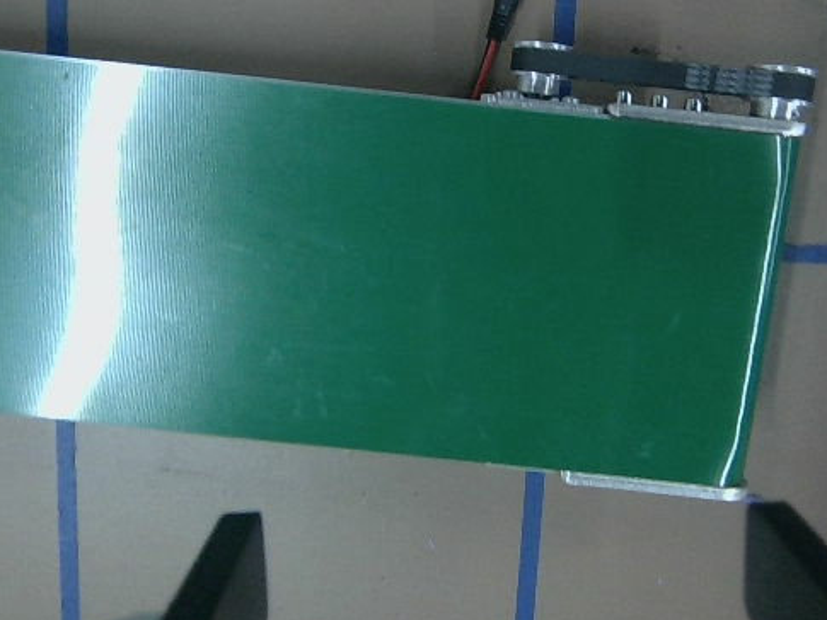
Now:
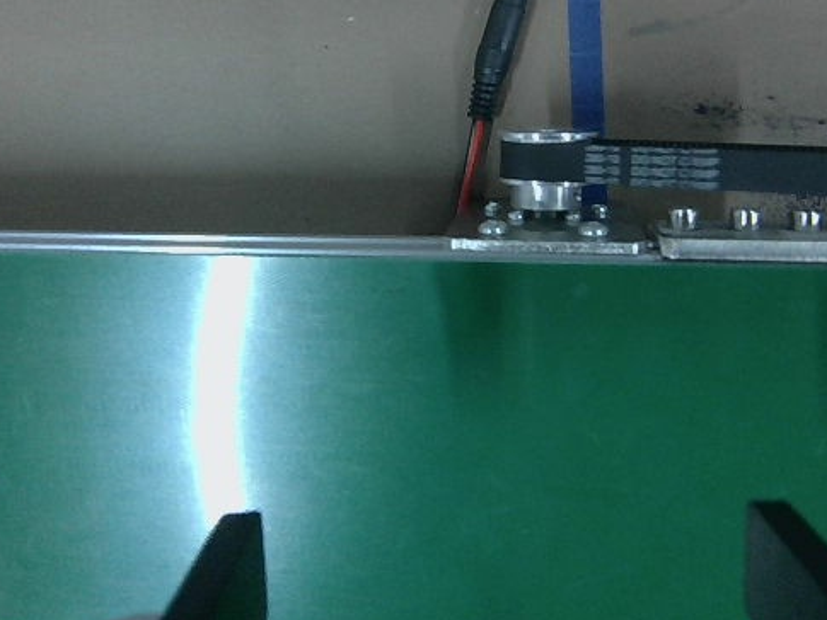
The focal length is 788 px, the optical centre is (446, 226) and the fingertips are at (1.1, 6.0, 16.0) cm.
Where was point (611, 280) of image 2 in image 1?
[579, 127]
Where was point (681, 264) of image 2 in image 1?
[622, 120]
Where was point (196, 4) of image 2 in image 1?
out of view
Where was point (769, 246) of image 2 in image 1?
[673, 112]
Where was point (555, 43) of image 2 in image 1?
out of view
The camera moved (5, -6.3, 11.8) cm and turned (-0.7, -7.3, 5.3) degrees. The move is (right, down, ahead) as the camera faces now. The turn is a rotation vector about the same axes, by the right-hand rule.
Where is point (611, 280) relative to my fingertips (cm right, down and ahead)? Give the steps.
In image 1: (579, 127)
Lens distortion: small
Corrected for the turn = (579, 127) rotated by (0.7, 7.3, -5.3) degrees = (675, 97)
Shift in y = 97 - 280 = -183 px
Pixels from centre = 97 - 226 = -129 px
Depth = (focal length × move down - pixels from centre × move ahead) / shift = (788 × (-6.3) - (-129) × 11.8) / (-183) = (-4964.4 - (-1522.2)) / (-183) = -3442.2 / (-183) = 18.8 cm
Right of the camera = (x - centre x) × depth / focal length = (611 - 446) × 18.8 / 788 = 3.9 cm
Down from the camera = (y - centre y) × depth / focal length = (280 - 226) × 18.8 / 788 = 1.3 cm
Offset = (right, down, depth) - fingertips = (3.9, 1.3, 18.8) - (1.1, 6.0, 16.0) = (2.8, -4.7, 2.8) cm
Would the fingertips close on that exact spot? no
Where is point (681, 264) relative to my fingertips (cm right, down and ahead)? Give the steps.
In image 1: (622, 120)
Lens distortion: small
Corrected for the turn = (622, 120) rotated by (0.7, 7.3, -5.3) degrees = (720, 85)
Shift in y = 85 - 264 = -179 px
Pixels from centre = 85 - 226 = -141 px
Depth = (focal length × move down - pixels from centre × move ahead) / shift = (788 × (-6.3) - (-141) × 11.8) / (-179) = (-4964.4 - (-1663.8)) / (-179) = -3300.6 / (-179) = 18.4 cm
Right of the camera = (x - centre x) × depth / focal length = (681 - 446) × 18.4 / 788 = 5.5 cm
Down from the camera = (y - centre y) × depth / focal length = (264 - 226) × 18.4 / 788 = 0.9 cm
Offset = (right, down, depth) - fingertips = (5.5, 0.9, 18.4) - (1.1, 6.0, 16.0) = (4.4, -5.1, 2.4) cm
Would the fingertips close on that exact spot? no
